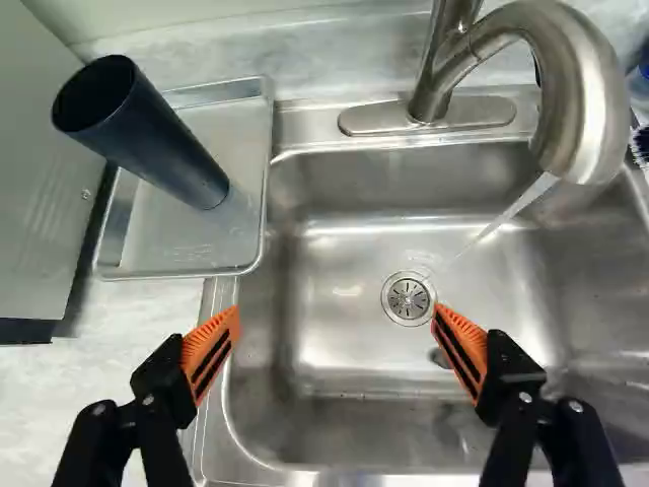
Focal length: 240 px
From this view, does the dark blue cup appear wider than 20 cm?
No
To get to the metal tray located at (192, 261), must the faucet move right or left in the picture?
Left
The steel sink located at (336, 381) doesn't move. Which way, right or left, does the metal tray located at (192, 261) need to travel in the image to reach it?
Right
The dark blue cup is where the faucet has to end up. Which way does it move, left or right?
Left
